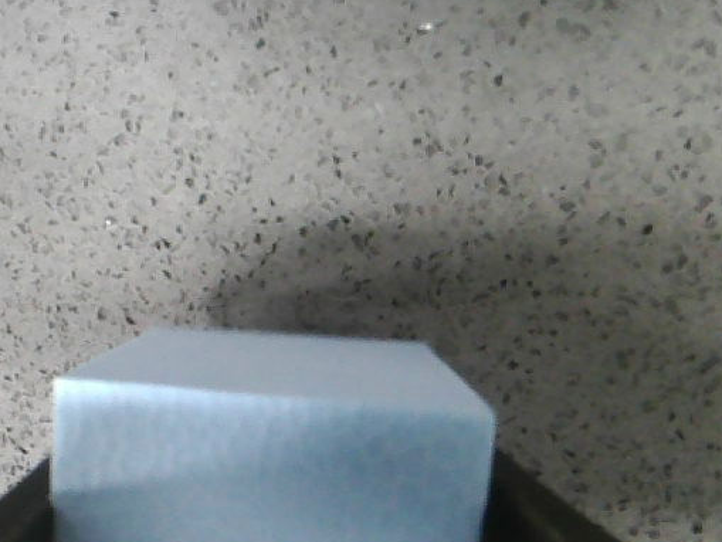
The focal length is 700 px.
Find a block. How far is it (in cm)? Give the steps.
Position in the image: (270, 470)
Edge pixels: (51, 491), (488, 491)
Span in pixels = 488 − 51 = 437 px
True span ≈ 5.6 cm
Depth = focal length × true span / span in pixels = 700 × 5.6 / 437 = 9.0 cm
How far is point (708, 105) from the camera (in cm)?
15.0
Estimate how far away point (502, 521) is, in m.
0.091
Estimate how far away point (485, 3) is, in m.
0.157
